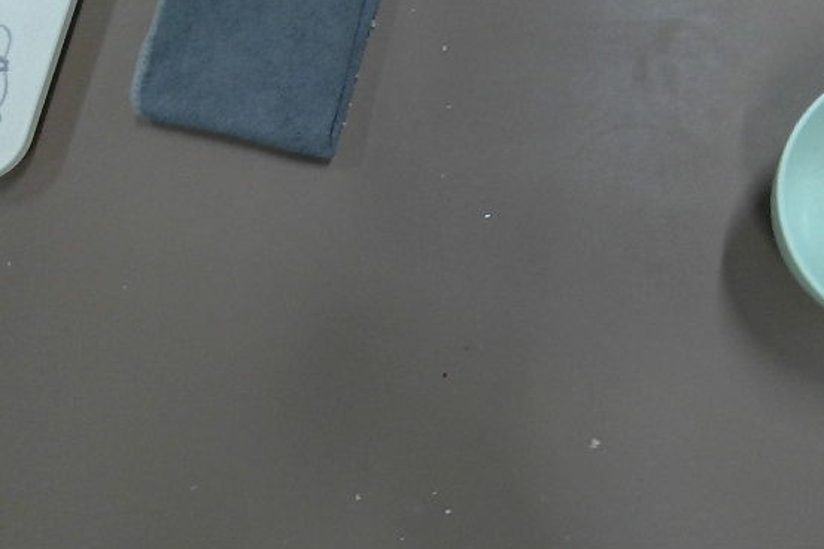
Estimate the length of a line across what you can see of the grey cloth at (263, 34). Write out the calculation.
Physical size ≈ 12.5 cm
Opposite edges: (157, 10), (360, 56)
Apparent size = √((360 - 157)² + (56 - 10)²) = 208 px
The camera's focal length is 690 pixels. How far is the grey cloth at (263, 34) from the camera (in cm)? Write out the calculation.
Distance from the camera = focal length × physical size / apparent size = 690 × 12.5 / 208 = 41.5 cm
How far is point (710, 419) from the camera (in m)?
0.367
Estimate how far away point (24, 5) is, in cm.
42.2
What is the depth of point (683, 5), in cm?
38.9
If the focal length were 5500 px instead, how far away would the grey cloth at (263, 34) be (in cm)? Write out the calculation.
Distance from the camera = focal length × physical size / apparent size = 5500 × 12.5 / 208 = 330.5 cm
